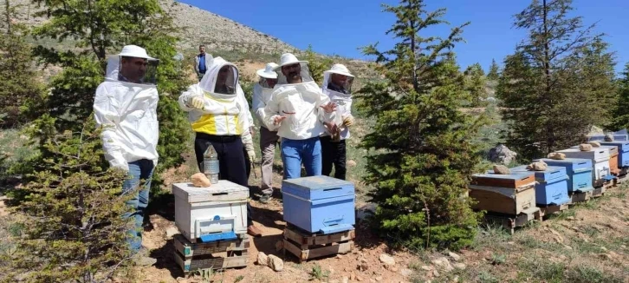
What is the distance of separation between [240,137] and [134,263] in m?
2.36

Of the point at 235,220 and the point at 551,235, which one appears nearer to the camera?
the point at 235,220

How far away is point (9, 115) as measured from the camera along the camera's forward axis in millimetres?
10625

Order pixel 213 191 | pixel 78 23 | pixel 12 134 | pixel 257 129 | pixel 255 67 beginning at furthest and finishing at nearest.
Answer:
1. pixel 255 67
2. pixel 257 129
3. pixel 12 134
4. pixel 78 23
5. pixel 213 191

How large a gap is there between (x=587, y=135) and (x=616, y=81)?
436 inches

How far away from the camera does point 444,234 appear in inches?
195

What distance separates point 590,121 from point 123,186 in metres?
11.3

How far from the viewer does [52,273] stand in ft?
8.38

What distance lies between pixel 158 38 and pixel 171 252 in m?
2.75

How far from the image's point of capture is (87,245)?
280 cm

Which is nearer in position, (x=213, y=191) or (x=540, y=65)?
(x=213, y=191)

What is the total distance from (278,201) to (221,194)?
2982 mm

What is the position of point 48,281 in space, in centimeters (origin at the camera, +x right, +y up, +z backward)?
(-161, -85, -262)

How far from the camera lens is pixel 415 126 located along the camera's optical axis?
5.23m

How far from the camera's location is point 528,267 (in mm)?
4715

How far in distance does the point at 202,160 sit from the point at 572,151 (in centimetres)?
665

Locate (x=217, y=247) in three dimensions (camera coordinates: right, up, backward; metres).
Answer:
(-0.93, -1.01, -4.12)

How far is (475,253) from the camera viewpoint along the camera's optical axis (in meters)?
5.17

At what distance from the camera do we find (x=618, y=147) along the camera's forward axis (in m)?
8.66

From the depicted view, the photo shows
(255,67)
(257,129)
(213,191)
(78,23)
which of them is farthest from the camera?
(255,67)

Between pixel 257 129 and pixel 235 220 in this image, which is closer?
pixel 235 220

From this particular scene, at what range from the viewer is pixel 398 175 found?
17.2 feet

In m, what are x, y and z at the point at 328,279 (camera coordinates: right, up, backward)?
(0.14, -1.36, -4.27)
